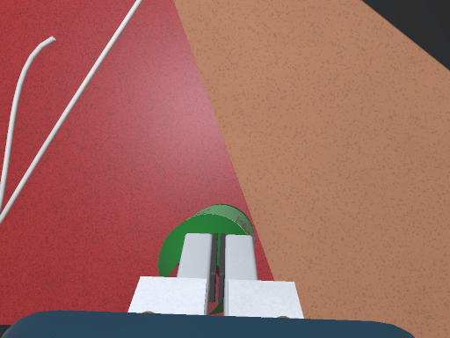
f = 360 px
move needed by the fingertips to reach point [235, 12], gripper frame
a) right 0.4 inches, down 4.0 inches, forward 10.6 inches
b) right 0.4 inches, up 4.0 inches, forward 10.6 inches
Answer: b) right 0.4 inches, up 4.0 inches, forward 10.6 inches
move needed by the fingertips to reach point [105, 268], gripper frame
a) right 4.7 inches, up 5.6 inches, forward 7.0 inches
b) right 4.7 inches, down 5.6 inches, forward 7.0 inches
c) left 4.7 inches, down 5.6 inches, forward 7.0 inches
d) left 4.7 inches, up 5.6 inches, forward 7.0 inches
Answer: c) left 4.7 inches, down 5.6 inches, forward 7.0 inches
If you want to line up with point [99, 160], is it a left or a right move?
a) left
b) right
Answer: a) left
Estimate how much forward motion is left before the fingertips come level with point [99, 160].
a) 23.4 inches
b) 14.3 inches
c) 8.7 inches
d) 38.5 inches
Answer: c) 8.7 inches
